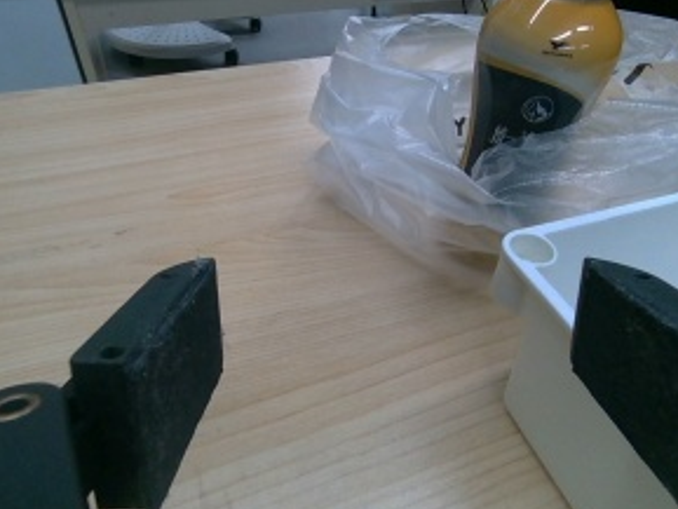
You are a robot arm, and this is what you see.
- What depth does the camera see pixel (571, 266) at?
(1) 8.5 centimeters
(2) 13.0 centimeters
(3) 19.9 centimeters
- 3
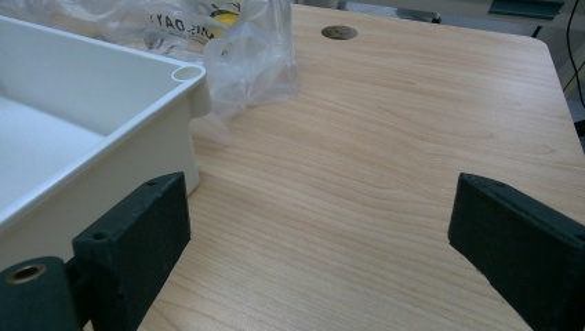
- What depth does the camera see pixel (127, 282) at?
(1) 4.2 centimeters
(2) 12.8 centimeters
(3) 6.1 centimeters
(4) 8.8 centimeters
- 3
